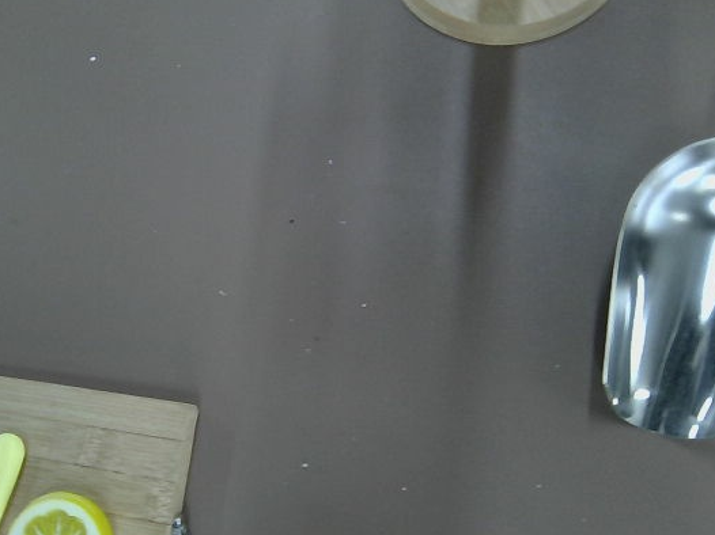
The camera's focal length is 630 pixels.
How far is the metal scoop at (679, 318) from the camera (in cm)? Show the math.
Physical size ≈ 14.0 cm
Opposite edges: (679, 151), (679, 436)
Size in pixels = 436 − 151 = 285 px
Depth = focal length × physical size ÷ size in pixels = 630 × 14.0 ÷ 285 = 30.9 cm
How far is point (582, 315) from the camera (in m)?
0.344
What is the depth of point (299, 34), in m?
0.405
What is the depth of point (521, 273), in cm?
35.3
